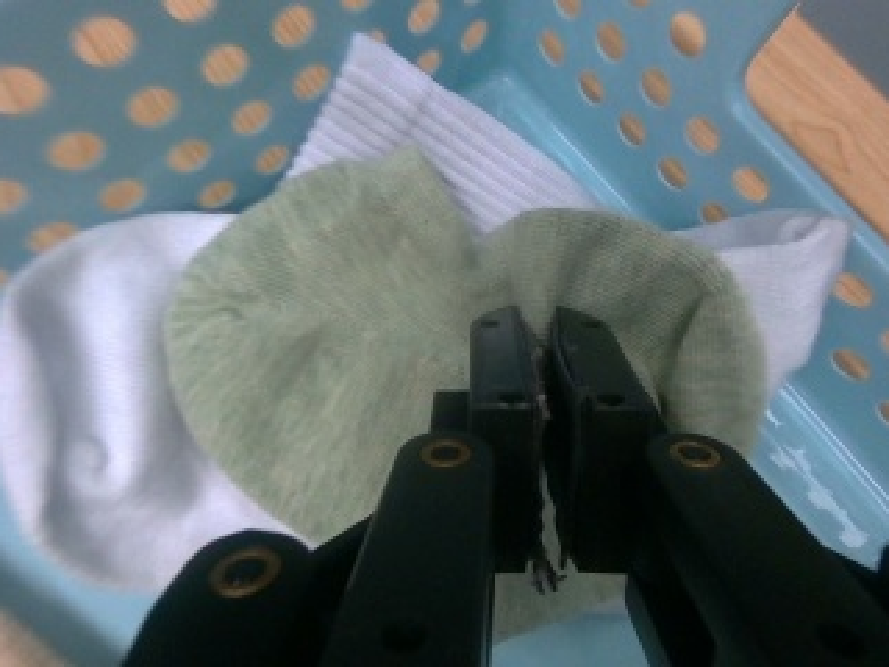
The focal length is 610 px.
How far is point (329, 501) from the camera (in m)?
0.109
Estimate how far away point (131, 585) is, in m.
0.123
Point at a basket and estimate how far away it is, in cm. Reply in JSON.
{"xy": [93, 112], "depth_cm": 10.1}
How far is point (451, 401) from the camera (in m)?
0.092
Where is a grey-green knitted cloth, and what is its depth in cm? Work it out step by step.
Pixel: (334, 295)
Endpoints: (172, 385), (723, 267)
Size in pixels = √((723 − 172)² + (385 − 267)²) = 563 px
Actual size ≈ 10.5 cm
Distance from the camera = focal length × actual size ÷ size in pixels = 610 × 10.5 ÷ 563 = 11.4 cm
